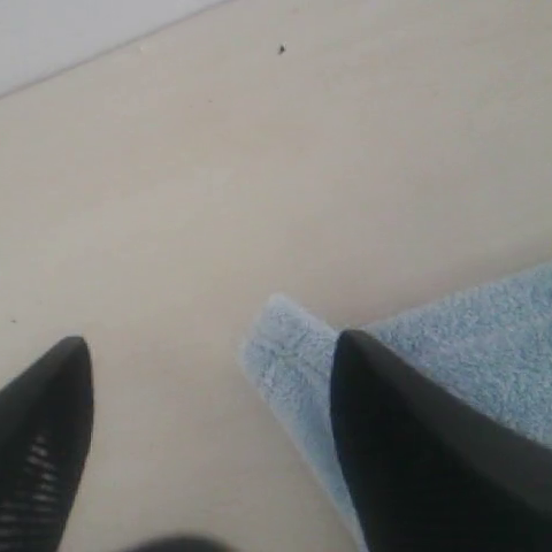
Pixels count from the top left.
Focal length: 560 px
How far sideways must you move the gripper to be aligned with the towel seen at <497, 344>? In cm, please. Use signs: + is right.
10.9
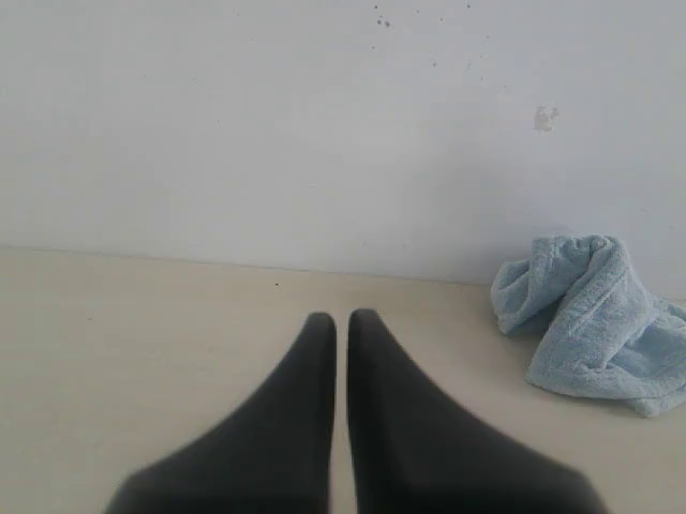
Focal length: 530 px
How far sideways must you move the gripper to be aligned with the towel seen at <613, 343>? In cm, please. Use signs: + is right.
24.4
